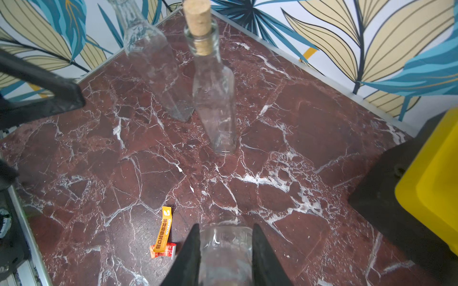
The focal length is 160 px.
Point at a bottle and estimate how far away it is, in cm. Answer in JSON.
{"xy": [147, 46], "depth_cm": 23.6}
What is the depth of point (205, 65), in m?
0.164
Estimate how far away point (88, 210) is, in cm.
35.0
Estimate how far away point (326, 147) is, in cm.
35.8
